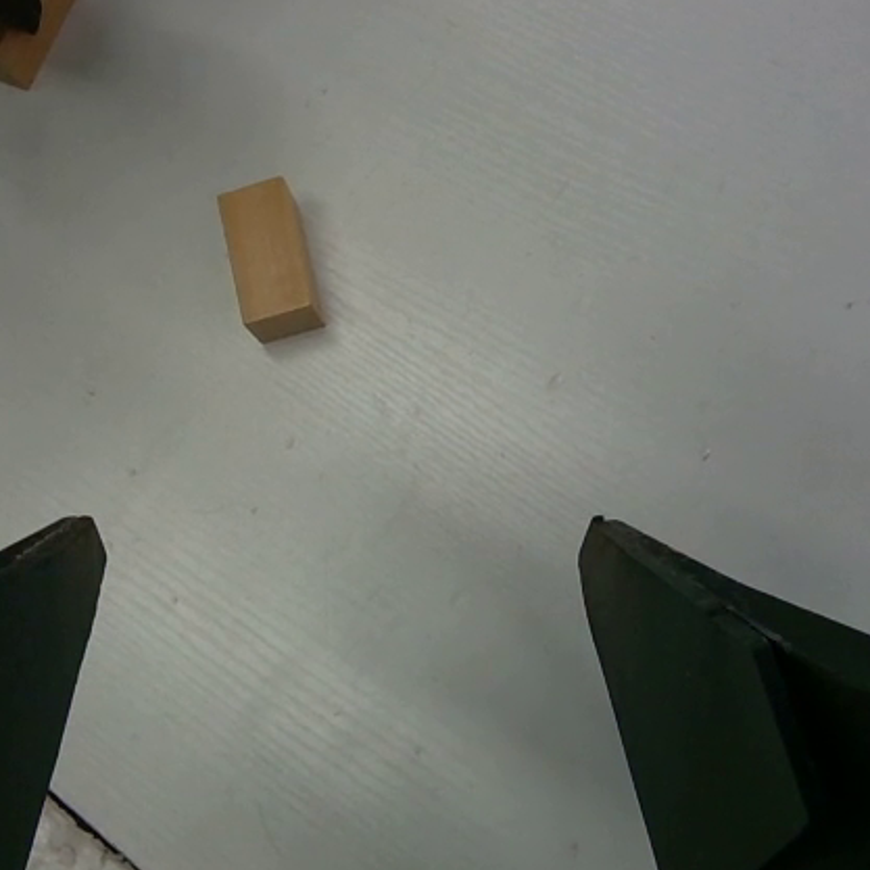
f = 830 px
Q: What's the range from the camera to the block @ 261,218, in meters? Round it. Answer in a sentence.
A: The distance between the lens and the block @ 261,218 is 0.28m.
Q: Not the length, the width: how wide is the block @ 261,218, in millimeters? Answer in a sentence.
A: A gripper closing on the block @ 261,218 needs an opening of about 26mm.
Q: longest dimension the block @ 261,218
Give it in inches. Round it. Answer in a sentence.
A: Measured end to end, the block @ 261,218 is approximately 2in.
